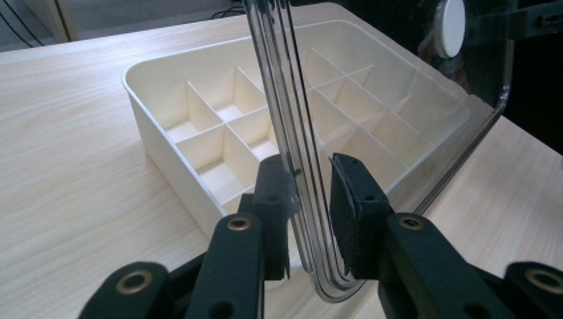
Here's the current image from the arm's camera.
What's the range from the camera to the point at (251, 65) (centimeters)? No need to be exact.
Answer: 31
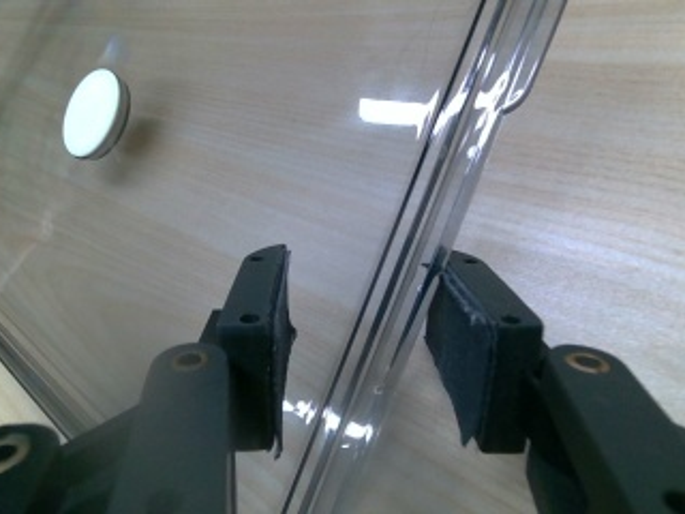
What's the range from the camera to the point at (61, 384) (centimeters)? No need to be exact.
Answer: 17
